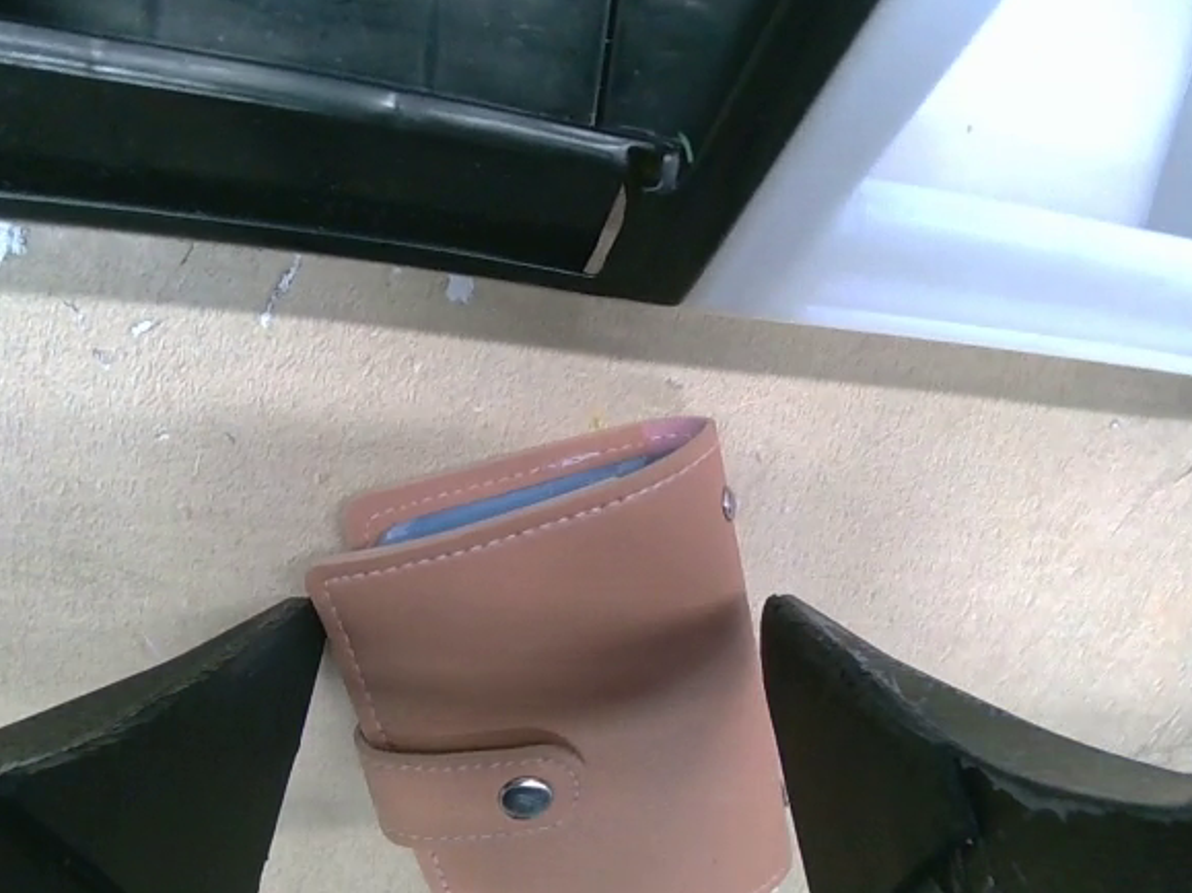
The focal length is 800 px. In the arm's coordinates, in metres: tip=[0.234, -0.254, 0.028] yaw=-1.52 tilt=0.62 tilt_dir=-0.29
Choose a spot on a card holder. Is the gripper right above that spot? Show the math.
Card holder: pixel (546, 659)
Spot straight below the gripper: (538, 614)
Error right in the picture ≈ 0.000 m
Error up in the picture ≈ -0.005 m
Picture right, in the arm's axes = (cos(yaw), sin(yaw)) = (cos(-1.52), sin(-1.52)) = (0.051, -0.999)
Picture up, in the arm's axes = (-sin(yaw), cos(yaw)) = (0.999, 0.051)
Move = error right × picture right + error up × picture up = 0.000 × (0.051, -0.999) + (-0.005) × (0.999, 0.051) = (-0.005, 0.000) m
Goal = tip + move = (0.234, -0.254) + (-0.005, 0.000) = (0.229, -0.254) m
Length of the move = √((-0.005)² + 0.000²) = 0.005 m
Lined up (within 0.02 m)? 0.005 < 0.02, so yes
